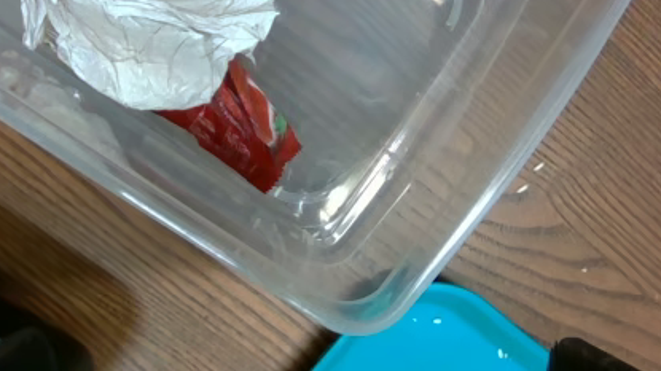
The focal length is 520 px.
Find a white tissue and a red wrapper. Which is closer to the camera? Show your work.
White tissue: pixel (150, 35), depth ≈ 19.9 cm
Red wrapper: pixel (239, 128), depth ≈ 22.7 cm
Depths: 19.9 < 22.7
Closer: white tissue
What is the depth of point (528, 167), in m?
0.28
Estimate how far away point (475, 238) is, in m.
0.28
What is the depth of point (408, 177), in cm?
27.0
